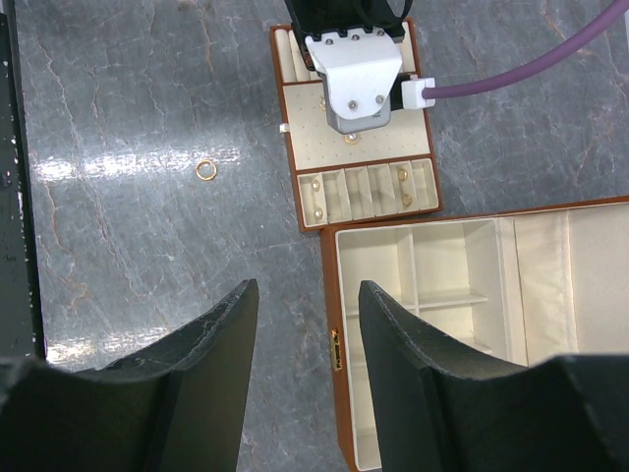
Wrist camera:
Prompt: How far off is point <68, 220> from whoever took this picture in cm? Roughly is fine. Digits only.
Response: 37

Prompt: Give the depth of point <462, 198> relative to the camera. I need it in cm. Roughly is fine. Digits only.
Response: 44

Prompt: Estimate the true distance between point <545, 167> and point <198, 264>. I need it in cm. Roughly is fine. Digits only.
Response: 42

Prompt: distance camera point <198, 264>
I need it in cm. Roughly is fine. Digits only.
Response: 39

